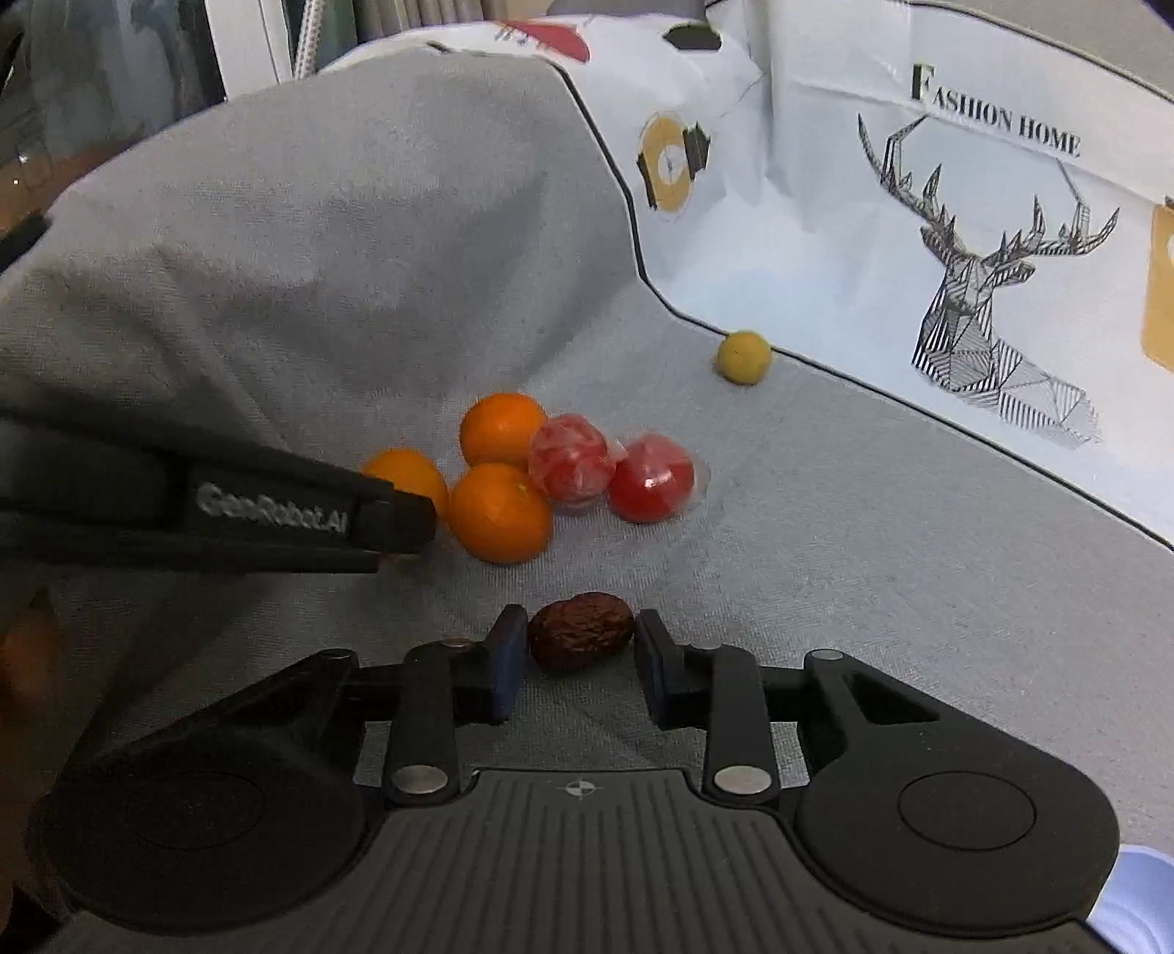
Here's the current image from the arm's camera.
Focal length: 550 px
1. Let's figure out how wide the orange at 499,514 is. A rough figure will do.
3 cm.
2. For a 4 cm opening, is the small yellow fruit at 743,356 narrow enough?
Yes.
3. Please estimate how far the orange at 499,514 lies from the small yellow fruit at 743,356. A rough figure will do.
14 cm.
